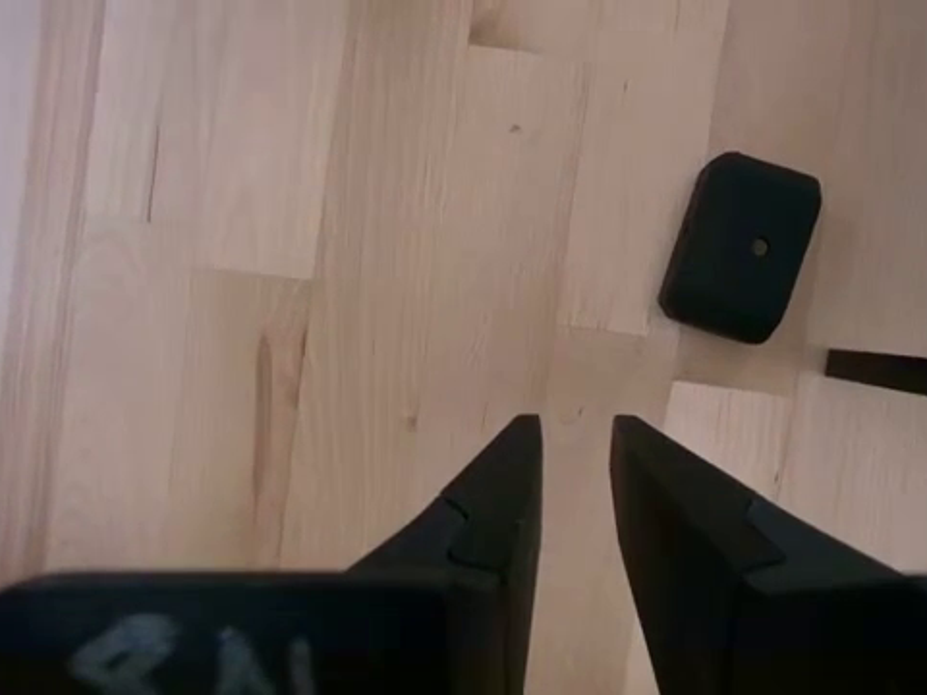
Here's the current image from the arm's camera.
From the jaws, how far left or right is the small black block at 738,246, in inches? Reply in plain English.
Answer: Lining my fingers up with the small black block at 738,246 takes a sideways move of 2.5 inches to the right.
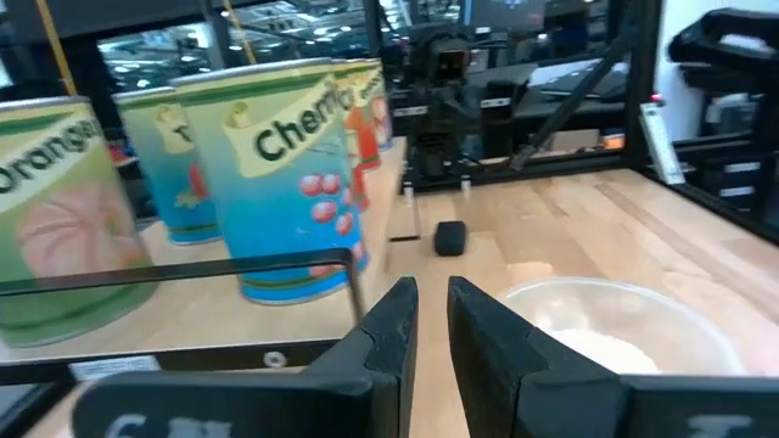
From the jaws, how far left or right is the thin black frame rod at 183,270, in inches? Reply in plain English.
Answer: Lining my fingers up with the thin black frame rod at 183,270 takes a sideways move of 3.4 inches to the left.
